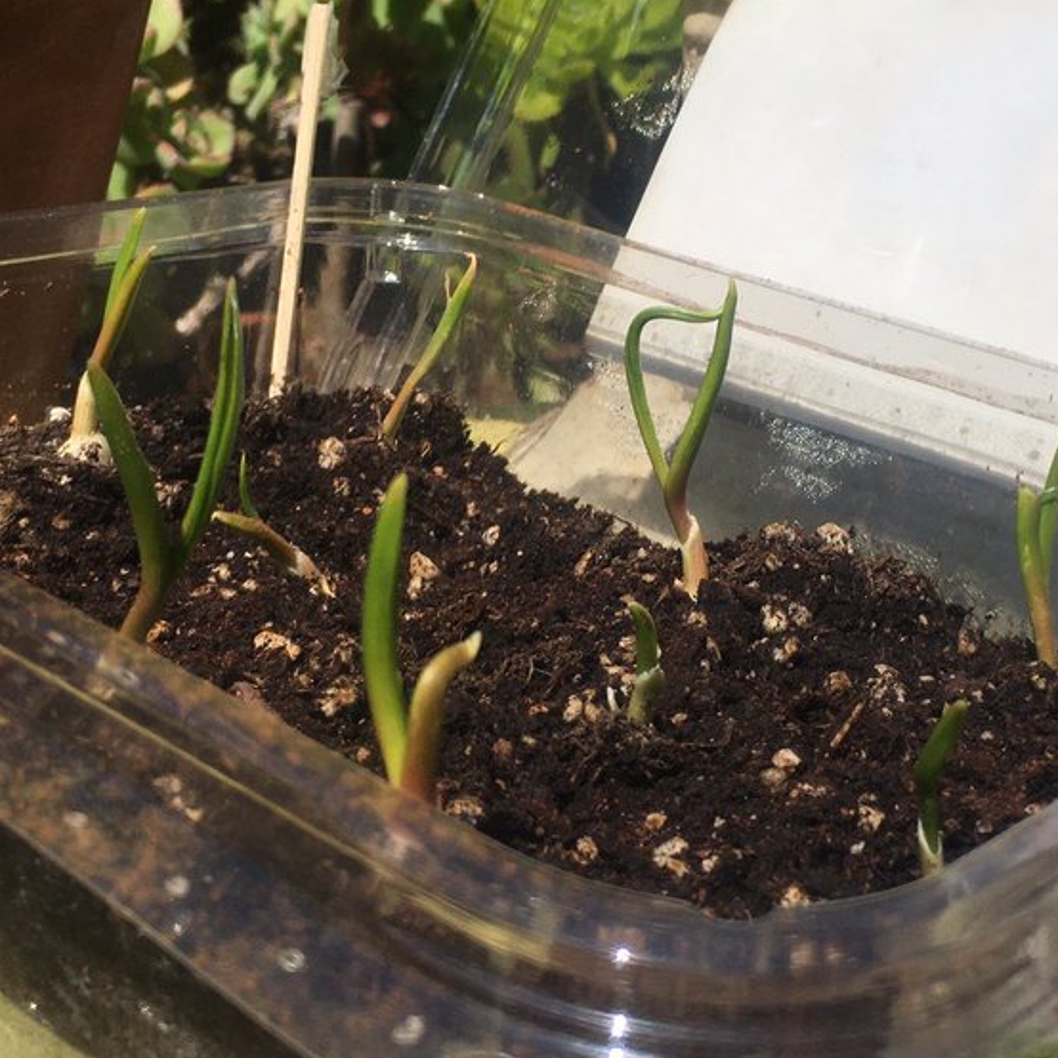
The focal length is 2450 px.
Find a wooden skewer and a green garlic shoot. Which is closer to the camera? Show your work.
Wooden skewer: pixel (298, 191), depth: about 42.8 cm
Green garlic shoot: pixel (144, 489), depth: about 30.7 cm
Comparison: 30.7 < 42.8
Answer: green garlic shoot
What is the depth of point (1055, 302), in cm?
41.8
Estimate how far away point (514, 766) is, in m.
0.315
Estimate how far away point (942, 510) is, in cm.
40.2
